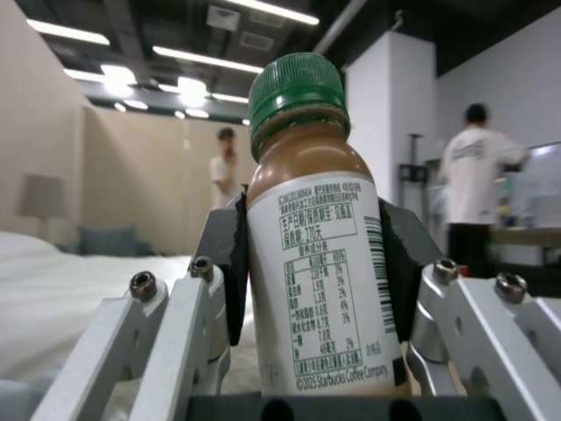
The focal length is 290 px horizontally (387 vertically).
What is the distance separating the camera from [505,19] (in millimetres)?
4530

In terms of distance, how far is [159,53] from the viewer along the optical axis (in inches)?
213.33

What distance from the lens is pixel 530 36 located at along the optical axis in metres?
4.250

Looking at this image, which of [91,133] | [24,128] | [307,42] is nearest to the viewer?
[24,128]

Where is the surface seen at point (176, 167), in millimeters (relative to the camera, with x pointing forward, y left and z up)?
(3853, 1401, 445)

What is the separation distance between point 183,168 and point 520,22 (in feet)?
17.345

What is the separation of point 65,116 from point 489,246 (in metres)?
4.269

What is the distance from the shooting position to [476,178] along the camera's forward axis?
8.659 feet

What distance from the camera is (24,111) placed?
2246 mm

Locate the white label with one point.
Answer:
(327, 281)

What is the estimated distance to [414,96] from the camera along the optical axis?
4.547 metres

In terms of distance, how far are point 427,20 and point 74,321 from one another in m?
5.482

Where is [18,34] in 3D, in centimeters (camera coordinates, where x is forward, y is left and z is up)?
(219.7, 201.2, 101.7)

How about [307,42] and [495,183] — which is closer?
[495,183]

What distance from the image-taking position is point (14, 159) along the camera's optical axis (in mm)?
2128

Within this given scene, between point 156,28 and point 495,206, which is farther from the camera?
point 156,28

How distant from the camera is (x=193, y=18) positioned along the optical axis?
4.765m

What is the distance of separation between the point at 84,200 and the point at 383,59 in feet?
14.477
